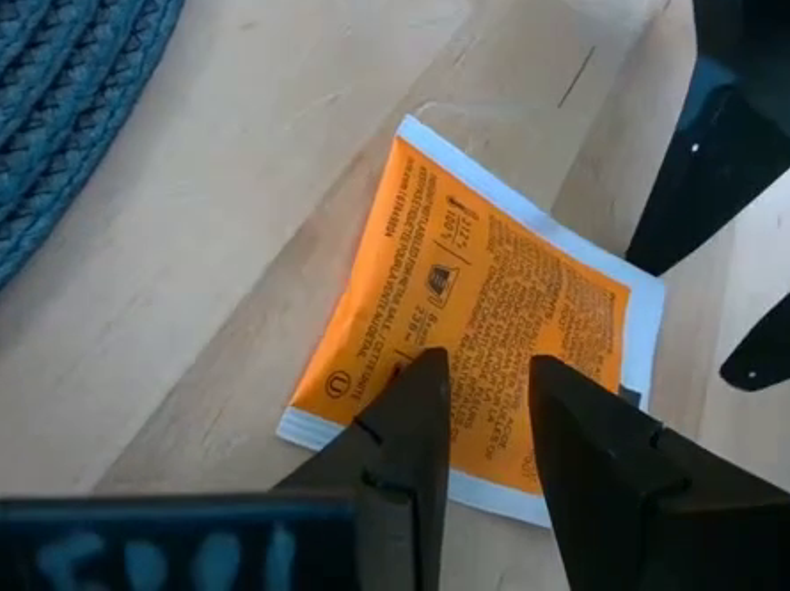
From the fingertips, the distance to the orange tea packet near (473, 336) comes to 0.01 m.
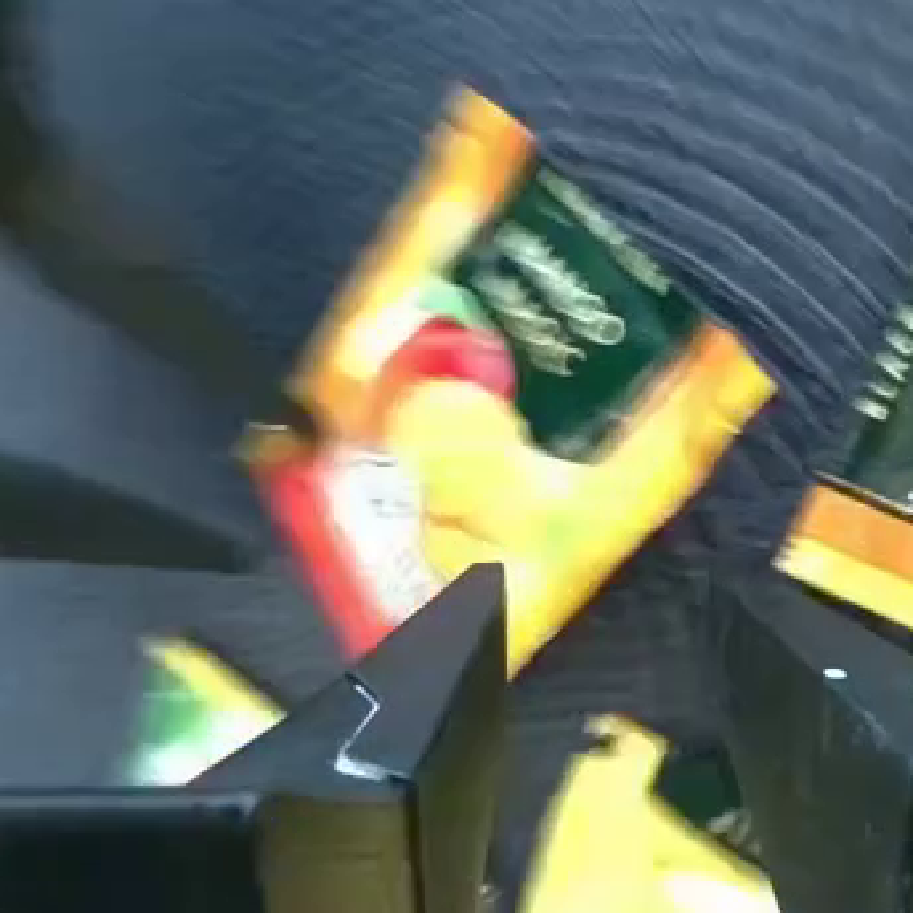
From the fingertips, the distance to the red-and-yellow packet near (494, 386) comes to 0.04 m.
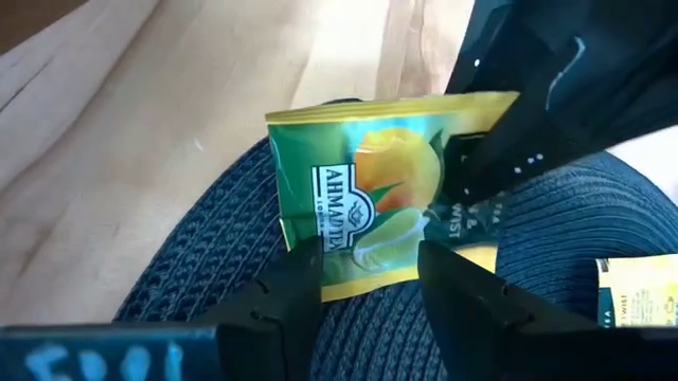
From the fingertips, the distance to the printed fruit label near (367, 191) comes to 0.02 m.
